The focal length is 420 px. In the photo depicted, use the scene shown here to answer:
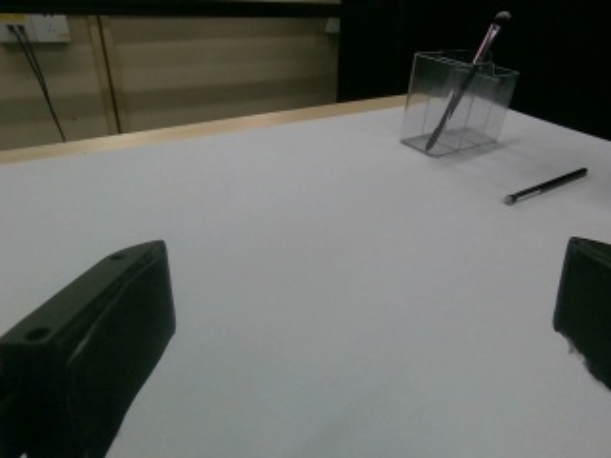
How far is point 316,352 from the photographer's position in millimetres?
218

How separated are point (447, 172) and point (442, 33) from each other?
2.579ft

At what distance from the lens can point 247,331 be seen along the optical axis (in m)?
0.229

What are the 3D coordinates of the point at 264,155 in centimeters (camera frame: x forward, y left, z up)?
(43.3, 4.2, 7.6)

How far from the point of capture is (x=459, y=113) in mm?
441

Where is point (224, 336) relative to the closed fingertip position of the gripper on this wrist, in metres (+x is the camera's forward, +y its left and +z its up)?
(0.112, 0.058, -0.050)

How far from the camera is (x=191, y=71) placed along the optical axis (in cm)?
152.9

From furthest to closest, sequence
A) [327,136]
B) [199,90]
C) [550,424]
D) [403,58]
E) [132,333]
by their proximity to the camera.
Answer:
[199,90], [403,58], [327,136], [550,424], [132,333]

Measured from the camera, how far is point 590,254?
0.082 meters

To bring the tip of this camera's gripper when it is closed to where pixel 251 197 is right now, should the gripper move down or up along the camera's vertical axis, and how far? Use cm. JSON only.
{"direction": "up", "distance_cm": 3.4}

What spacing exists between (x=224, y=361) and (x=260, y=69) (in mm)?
1605

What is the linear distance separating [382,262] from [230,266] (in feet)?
0.342

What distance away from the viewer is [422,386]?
203mm

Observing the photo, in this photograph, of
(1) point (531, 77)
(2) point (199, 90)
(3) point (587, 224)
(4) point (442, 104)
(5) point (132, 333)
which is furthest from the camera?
(2) point (199, 90)

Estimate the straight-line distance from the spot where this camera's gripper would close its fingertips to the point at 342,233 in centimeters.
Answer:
20.4

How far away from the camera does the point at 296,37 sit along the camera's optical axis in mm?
1667

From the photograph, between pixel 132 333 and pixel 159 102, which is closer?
pixel 132 333

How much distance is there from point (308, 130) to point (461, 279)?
29.2 centimetres

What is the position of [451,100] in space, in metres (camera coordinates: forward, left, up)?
(0.425, -0.153, 0.135)

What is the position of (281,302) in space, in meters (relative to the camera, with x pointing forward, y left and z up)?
(0.249, 0.014, -0.044)

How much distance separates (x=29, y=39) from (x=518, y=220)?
4.523 ft

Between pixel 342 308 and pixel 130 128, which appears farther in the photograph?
pixel 130 128

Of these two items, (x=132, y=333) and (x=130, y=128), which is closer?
(x=132, y=333)

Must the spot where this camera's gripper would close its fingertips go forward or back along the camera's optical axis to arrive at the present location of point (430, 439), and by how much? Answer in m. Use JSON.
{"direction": "forward", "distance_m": 0.067}

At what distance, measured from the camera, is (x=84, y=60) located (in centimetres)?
131.4

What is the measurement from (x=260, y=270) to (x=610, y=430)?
8.07 inches

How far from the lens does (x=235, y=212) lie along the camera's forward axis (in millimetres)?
333
